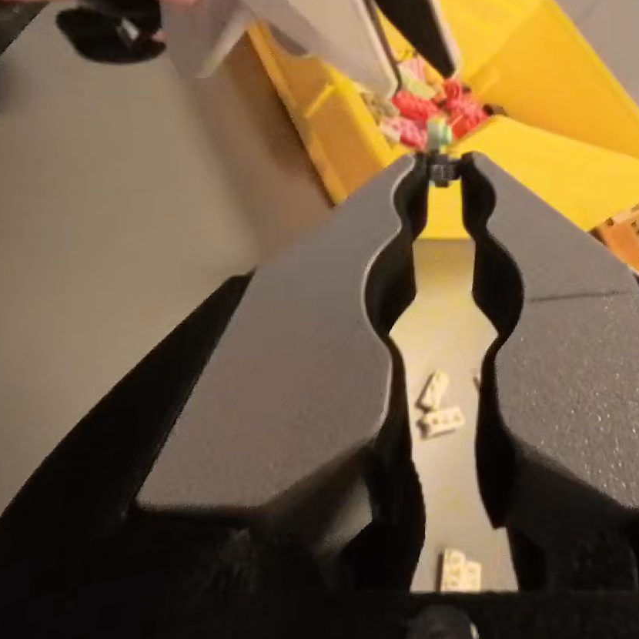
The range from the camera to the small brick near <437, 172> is 5.2 inches.
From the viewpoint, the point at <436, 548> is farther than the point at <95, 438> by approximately 6.4 inches.
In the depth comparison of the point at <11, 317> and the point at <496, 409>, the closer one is the point at <496, 409>.
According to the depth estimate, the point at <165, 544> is 2.8 inches from the camera.
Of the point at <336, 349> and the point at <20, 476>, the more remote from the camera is the point at <20, 476>.
